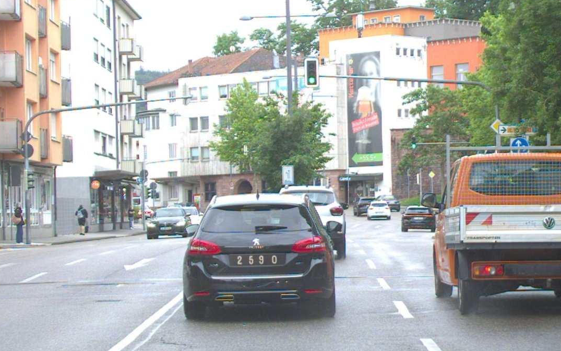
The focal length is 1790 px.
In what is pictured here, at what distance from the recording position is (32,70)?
76.8 meters

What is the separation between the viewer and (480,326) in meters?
18.7

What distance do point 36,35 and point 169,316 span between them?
59913 millimetres

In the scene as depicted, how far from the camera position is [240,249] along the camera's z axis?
19.7 meters

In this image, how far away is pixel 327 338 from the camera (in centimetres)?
1760

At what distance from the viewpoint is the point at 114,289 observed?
2707 centimetres

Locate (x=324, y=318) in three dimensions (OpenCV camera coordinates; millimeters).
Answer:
(500, 1598, 20069)

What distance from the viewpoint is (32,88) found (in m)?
79.6

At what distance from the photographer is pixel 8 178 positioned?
77649 millimetres

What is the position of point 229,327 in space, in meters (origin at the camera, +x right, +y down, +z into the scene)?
(-0.55, 1.62, 19.29)

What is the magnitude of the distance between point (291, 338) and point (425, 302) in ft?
17.8

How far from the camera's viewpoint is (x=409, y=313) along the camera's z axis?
21.0m

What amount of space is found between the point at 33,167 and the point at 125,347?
6259 cm

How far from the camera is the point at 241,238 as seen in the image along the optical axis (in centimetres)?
1967

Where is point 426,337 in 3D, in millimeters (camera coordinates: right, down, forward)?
(1460, 1610, 17846)
